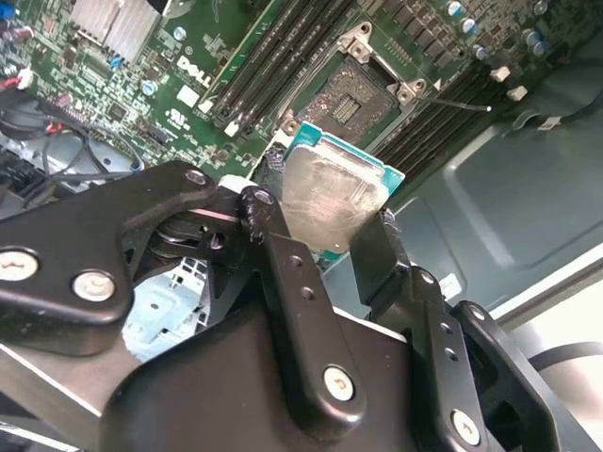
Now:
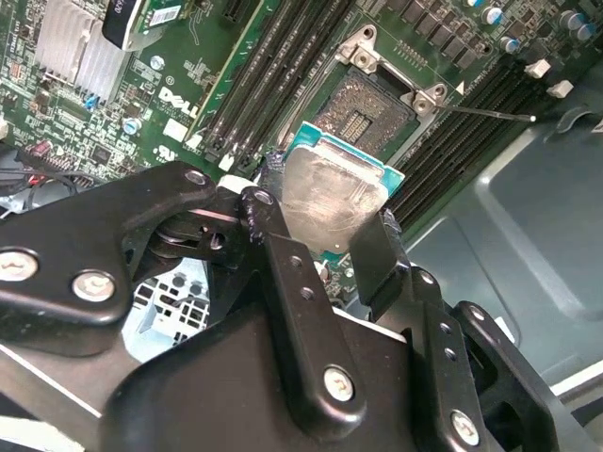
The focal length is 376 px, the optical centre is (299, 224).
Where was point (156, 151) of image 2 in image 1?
[168, 113]
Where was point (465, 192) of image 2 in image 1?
[435, 177]
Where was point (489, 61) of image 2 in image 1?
[462, 64]
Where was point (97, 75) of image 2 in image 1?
[125, 38]
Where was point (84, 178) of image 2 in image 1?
[98, 132]
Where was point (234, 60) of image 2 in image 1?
[250, 38]
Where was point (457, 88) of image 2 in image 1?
[434, 84]
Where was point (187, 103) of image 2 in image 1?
[201, 72]
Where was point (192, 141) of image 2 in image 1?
[204, 106]
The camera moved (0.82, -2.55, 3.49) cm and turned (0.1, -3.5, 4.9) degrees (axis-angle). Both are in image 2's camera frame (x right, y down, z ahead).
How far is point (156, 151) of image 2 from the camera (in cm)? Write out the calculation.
Same point in image 1: (168, 113)
Lens distortion: small
With the camera's turn undone = (168, 113) rotated by (-0.1, 3.5, -4.9) degrees = (185, 126)
Disparity in x = 185 - 156 = 29 px
Pixels from centre = 185 - 299 = -114 px
Depth = (focal length * move right - pixels from centre * move ahead) / disparity = (376 * 0.82 - (-114) * 3.49) / 29 = (308.32 - (-397.86)) / 29 = 706.18 / 29 = 24.4 cm
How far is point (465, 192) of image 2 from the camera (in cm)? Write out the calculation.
Same point in image 1: (435, 177)
Lens distortion: small
With the camera's turn undone = (435, 177) rotated by (-0.1, 3.5, -4.9) degrees = (457, 164)
Disparity in y = 164 - 192 = -28 px
Pixels from centre = 164 - 224 = -60 px
Depth = (focal length * move down - pixels from centre * move ahead) / disparity = (376 * (-2.55) - (-60) * 3.49) / (-28) = (-958.8 - (-209.4)) / (-28) = -749.4 / (-28) = 26.8 cm
